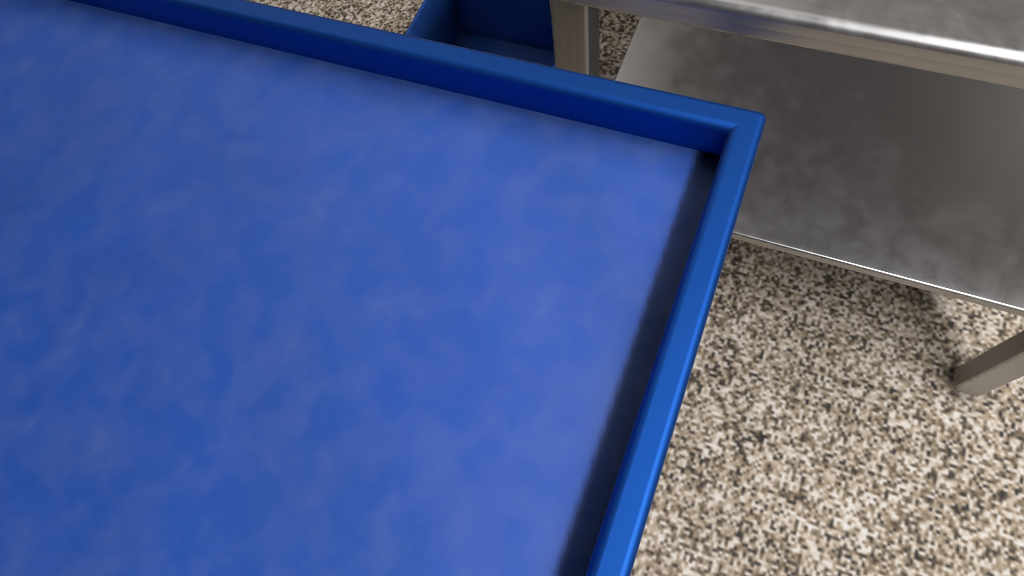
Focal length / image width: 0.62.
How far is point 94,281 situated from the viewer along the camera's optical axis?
2.195 feet

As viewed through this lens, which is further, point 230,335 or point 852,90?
point 852,90

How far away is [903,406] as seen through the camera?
129.6cm

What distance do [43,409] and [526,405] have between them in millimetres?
468

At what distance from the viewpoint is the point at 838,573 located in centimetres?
119.3

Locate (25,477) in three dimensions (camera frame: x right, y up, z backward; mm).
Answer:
(-450, -175, -591)

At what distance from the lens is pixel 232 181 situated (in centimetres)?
69.9

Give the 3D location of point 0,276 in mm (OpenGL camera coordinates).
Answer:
(-549, 12, -687)

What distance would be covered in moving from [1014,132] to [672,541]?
3.126ft

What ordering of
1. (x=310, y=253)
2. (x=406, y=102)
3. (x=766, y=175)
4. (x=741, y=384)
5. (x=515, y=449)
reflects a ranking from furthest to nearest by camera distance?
(x=741, y=384) → (x=766, y=175) → (x=406, y=102) → (x=310, y=253) → (x=515, y=449)

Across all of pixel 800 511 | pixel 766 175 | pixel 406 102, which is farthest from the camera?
pixel 800 511

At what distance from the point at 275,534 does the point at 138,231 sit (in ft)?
1.203

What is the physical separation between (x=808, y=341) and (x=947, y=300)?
0.310 meters

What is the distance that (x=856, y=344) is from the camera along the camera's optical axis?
4.452 ft

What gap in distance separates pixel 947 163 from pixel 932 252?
178 mm

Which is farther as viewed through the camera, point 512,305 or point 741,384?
point 741,384

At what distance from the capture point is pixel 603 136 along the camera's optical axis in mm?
663

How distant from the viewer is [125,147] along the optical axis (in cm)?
73.8

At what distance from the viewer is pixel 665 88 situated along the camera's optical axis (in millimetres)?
1229

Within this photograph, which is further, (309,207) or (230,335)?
(309,207)

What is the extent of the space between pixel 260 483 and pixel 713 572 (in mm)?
967

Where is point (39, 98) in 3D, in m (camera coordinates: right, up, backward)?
(-0.582, 0.233, -0.788)

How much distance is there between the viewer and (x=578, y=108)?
0.653 meters
